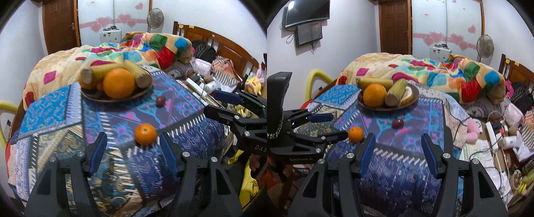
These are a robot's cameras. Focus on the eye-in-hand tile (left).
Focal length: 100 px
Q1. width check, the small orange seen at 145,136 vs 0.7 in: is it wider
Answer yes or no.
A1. yes

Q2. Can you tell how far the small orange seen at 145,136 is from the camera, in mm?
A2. 140 mm

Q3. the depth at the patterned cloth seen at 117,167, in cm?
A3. 12.5 cm

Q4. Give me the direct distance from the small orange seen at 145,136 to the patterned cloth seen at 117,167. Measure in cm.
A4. 6.1 cm

